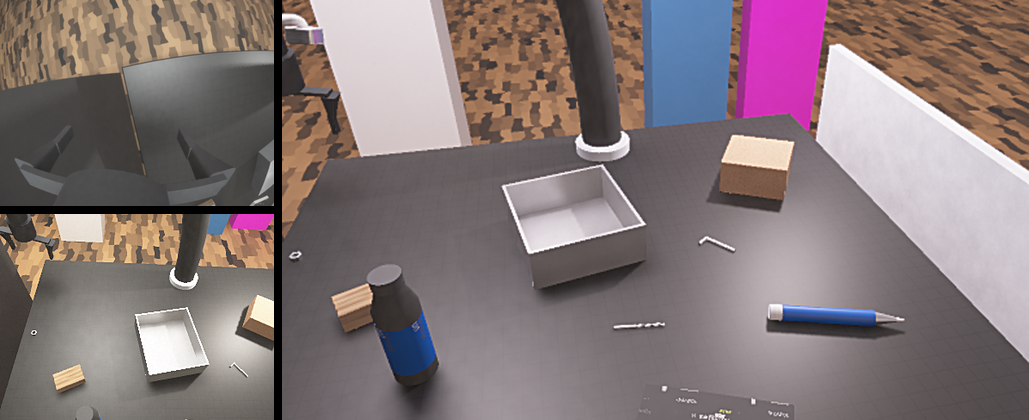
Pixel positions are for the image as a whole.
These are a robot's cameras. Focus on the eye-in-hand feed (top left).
am i right that the point at (237, 203) is further from camera than the bin at (262, 164)
Return a boolean.
True
Is the point at (38, 197) in front of the point at (107, 134), as seen from the camera? Return a boolean.
True
Measure the point at (175, 10) to the bin at (262, 164), straight line.
My estimate is 93.5cm.
